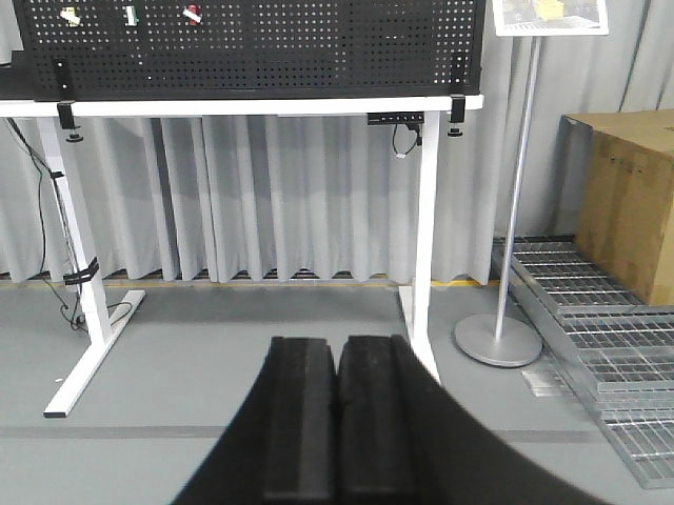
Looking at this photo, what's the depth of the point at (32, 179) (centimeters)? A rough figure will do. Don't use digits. one hundred ninety-six centimetres
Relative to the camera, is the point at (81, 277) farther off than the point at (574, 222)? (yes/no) no
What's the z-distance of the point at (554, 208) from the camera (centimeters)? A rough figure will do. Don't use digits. two hundred seventeen centimetres
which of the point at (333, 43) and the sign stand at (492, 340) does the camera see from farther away the sign stand at (492, 340)
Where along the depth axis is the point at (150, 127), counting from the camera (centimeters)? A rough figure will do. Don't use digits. one hundred eighty-seven centimetres
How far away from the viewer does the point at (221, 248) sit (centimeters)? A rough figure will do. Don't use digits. two hundred four centimetres
